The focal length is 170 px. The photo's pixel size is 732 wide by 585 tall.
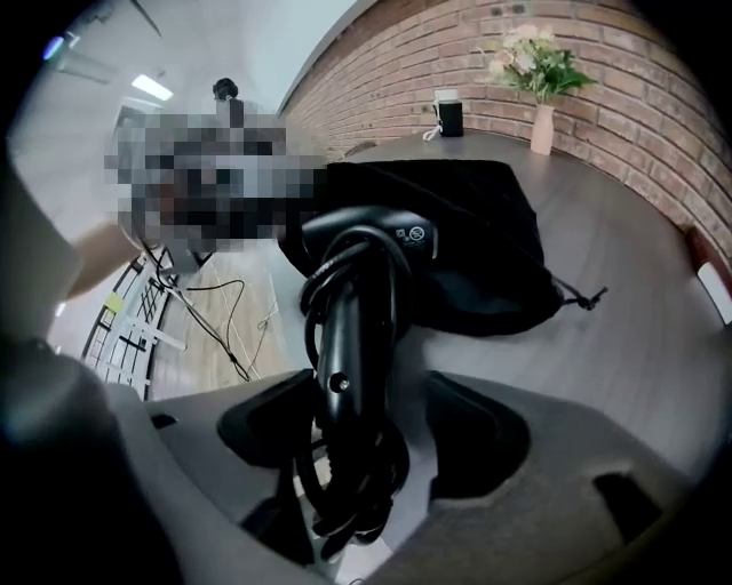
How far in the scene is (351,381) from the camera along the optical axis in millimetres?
91

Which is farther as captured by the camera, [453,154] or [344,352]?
[453,154]

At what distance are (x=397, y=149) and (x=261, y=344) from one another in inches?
57.93

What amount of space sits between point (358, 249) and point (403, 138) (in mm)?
690

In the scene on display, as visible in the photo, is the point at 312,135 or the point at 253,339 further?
the point at 312,135

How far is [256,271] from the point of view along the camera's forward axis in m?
1.73

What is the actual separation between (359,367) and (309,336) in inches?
1.75

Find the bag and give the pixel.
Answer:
(480, 253)

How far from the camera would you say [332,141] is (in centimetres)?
147.6

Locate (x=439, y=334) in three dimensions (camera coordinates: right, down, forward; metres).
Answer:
(0.054, 0.036, 0.119)

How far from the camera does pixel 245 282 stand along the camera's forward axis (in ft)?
5.52

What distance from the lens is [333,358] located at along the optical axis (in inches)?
3.80

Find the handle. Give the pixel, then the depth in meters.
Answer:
(356, 344), 0.099 meters

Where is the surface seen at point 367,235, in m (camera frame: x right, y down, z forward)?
(0.001, -0.034, 0.115)

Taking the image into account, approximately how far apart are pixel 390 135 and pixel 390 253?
118.1 centimetres

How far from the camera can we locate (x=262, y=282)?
5.171 ft

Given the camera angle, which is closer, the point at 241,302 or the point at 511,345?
the point at 511,345

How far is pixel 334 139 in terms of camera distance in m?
1.43

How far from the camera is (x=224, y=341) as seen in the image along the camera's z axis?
4.240ft
